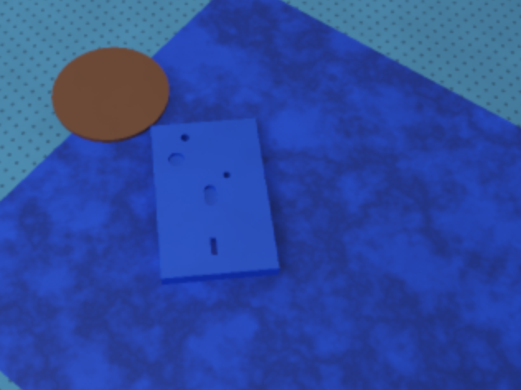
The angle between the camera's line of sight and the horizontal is 59°.
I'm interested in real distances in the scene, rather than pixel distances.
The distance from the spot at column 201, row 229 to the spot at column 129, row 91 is 14 centimeters.
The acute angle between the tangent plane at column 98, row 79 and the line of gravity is 90°.
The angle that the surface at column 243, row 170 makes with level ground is 0°.
